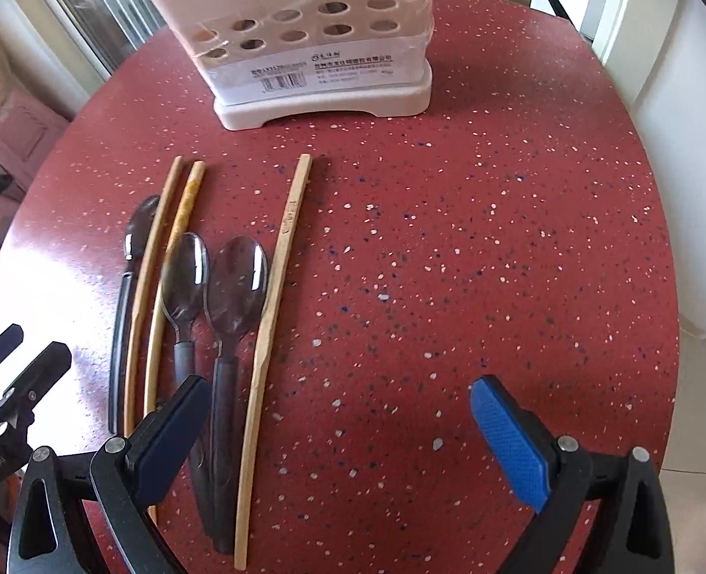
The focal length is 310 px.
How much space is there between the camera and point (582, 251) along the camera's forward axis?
136 millimetres

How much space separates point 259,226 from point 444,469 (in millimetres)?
152

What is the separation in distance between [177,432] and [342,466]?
7.3 cm

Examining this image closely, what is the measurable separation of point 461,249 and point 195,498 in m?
0.187

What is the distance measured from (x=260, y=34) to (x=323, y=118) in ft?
0.246

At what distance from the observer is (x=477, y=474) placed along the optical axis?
110mm

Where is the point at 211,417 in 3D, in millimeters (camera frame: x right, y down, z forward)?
(-67, 62, 128)

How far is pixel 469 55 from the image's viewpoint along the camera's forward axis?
201mm

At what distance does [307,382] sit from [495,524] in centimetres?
11.4

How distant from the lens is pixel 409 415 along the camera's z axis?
12.3cm

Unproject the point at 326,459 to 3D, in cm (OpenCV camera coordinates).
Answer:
(-1.1, 7.5, 12.0)

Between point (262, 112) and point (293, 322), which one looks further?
point (262, 112)

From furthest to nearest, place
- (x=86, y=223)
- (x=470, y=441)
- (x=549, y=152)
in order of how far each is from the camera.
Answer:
(x=86, y=223) > (x=549, y=152) > (x=470, y=441)

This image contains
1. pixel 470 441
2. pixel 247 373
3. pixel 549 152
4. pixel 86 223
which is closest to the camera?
pixel 470 441

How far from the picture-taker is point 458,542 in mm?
99

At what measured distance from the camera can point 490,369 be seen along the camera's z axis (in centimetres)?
12.5

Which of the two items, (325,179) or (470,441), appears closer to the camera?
(470,441)

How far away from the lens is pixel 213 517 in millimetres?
110

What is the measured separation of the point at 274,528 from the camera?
110mm

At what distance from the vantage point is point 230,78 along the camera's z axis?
0.486 ft

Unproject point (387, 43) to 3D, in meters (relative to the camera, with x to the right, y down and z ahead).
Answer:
(0.020, -0.131, 0.128)

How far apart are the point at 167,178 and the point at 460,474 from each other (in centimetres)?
25.5

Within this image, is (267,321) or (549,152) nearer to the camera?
(267,321)
